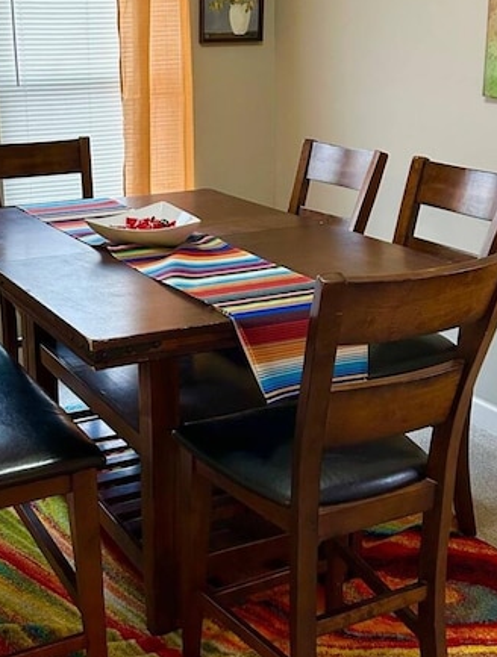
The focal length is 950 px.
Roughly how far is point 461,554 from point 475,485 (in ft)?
1.57

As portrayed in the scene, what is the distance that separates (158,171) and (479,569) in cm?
219

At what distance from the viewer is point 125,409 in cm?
233

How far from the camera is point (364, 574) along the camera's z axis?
2.16m

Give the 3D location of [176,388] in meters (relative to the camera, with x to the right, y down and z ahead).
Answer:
(-0.16, 0.13, 2.11)

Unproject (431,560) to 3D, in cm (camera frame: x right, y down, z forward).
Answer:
(35, 45, 194)

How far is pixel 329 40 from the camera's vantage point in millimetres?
3957

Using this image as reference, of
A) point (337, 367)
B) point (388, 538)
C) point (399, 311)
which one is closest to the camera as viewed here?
point (399, 311)

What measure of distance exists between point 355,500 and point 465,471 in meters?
1.05

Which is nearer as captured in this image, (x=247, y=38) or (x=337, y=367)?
(x=337, y=367)

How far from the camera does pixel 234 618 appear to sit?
1.94m

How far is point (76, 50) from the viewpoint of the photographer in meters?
3.86

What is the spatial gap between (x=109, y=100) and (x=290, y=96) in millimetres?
824

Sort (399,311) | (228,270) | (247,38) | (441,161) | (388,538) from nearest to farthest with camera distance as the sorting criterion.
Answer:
(399,311) < (228,270) < (388,538) < (441,161) < (247,38)

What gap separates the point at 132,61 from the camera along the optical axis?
12.6ft

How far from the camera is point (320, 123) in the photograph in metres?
4.10

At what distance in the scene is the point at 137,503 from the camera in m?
2.57

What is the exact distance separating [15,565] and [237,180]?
231 centimetres

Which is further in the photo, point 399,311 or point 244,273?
point 244,273

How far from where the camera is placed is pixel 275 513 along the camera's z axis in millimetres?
1818

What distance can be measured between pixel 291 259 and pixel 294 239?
0.23 metres

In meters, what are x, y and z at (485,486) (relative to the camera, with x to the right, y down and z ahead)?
(0.73, 0.49, 3.08)

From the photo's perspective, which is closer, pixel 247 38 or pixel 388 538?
pixel 388 538
